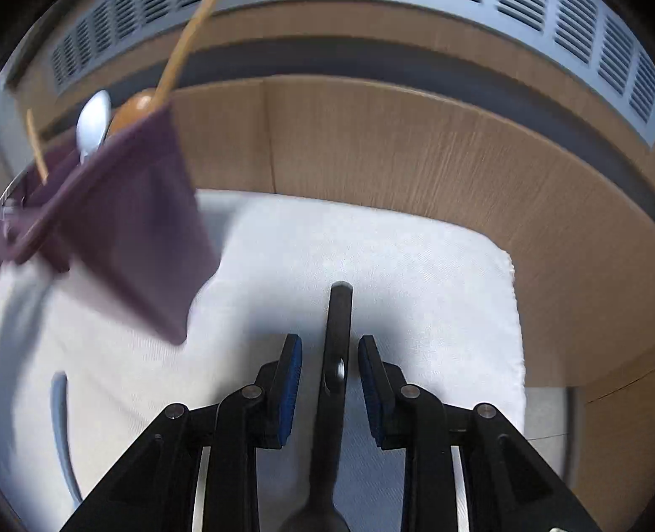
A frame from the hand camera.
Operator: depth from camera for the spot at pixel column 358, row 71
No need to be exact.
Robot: The camera sees the spot at pixel column 358, row 71 at a depth of 116 millimeters.
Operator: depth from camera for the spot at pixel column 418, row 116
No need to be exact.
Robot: The camera sees the spot at pixel column 418, row 116 at a depth of 124 millimeters.
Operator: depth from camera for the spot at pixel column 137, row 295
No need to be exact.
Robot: The camera sees the spot at pixel column 137, row 295 at a depth of 84 millimeters.
